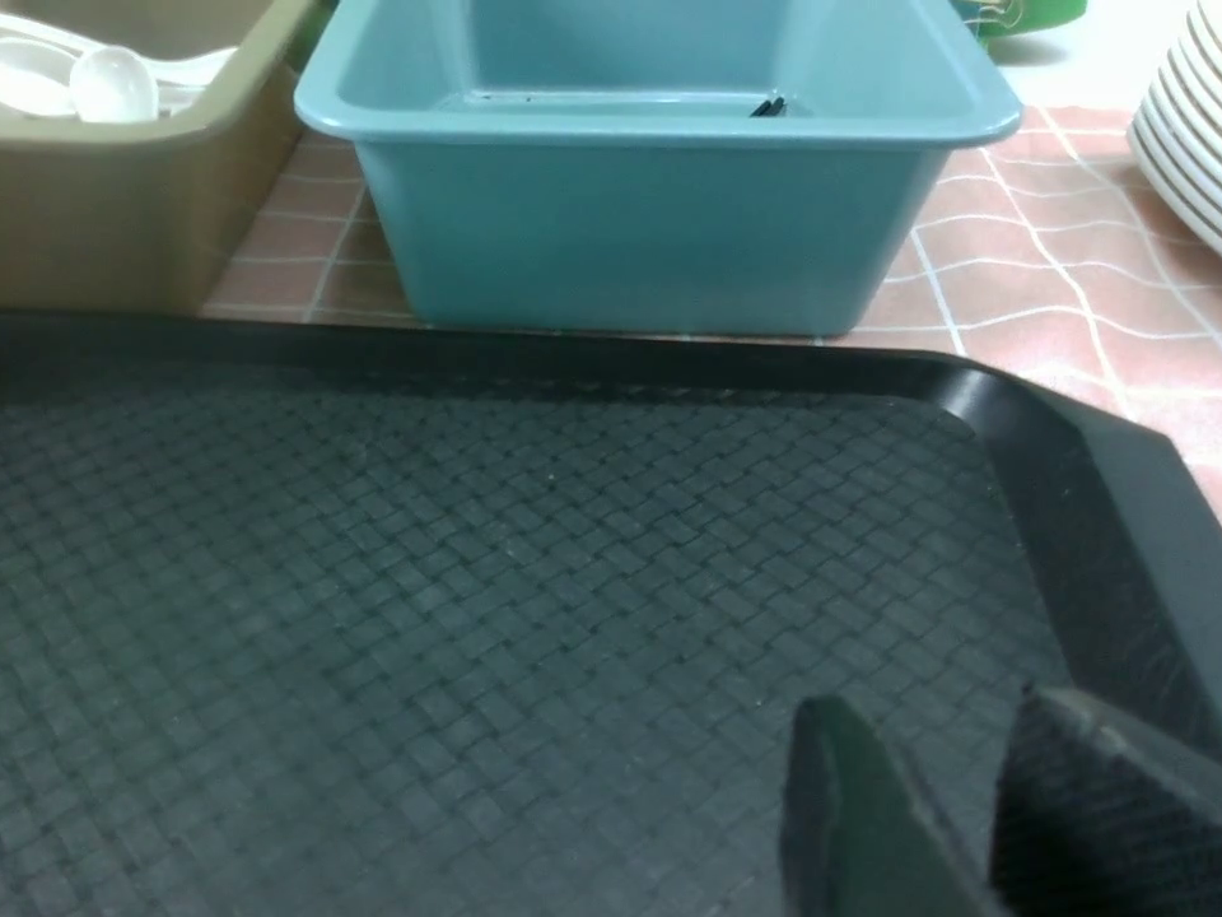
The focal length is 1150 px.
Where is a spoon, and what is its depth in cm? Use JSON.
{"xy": [110, 80], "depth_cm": 59.3}
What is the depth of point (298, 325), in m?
0.42
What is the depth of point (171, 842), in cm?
26.8
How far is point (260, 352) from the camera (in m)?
0.42
